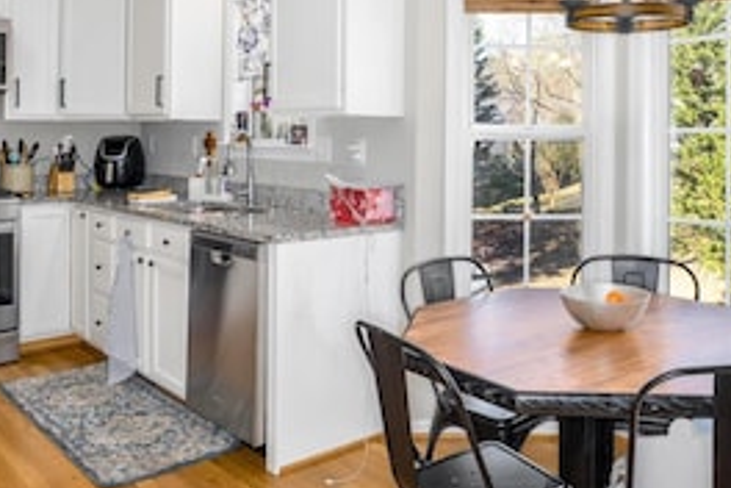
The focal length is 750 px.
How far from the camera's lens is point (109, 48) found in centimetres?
500

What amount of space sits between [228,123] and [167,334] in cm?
136

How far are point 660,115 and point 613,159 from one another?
0.91ft

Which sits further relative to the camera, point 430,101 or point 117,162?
point 117,162

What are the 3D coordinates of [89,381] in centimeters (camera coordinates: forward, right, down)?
(433, -139, 67)

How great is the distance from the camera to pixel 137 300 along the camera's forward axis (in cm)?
416

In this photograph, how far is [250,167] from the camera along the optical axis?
13.9ft

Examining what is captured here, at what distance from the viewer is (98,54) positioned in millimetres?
5005

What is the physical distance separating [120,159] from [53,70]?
2.32ft

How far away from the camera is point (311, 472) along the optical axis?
327 cm

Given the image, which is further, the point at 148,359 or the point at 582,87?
the point at 148,359

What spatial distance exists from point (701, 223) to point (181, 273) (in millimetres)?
2393

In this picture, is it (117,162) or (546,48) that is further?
(117,162)

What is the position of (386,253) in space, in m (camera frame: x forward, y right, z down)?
(3.44, 0.11, 0.02)

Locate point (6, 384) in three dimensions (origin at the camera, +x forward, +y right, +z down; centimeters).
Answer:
(436, -181, 67)

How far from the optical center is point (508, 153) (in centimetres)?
331

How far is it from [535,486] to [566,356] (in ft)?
1.09

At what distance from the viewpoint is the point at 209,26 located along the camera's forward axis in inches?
181

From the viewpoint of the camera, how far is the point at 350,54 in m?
3.24

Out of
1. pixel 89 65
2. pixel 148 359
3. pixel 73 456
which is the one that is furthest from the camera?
pixel 89 65

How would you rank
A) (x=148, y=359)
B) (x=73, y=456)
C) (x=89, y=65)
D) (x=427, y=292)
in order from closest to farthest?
(x=427, y=292)
(x=73, y=456)
(x=148, y=359)
(x=89, y=65)

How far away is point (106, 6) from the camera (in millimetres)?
4957

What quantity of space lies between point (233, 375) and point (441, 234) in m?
1.06
